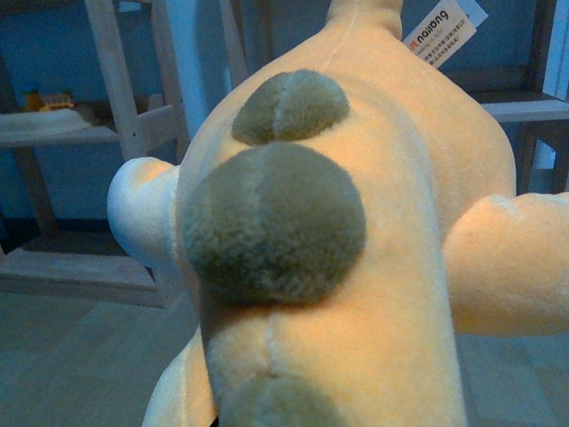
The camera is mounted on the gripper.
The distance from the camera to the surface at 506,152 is 136 mm.
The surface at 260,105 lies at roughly 75 mm from the camera.
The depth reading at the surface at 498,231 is 112 mm.
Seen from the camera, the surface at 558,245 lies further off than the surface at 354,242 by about 46 mm.
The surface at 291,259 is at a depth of 61 mm.
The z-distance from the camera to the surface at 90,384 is 832 mm.
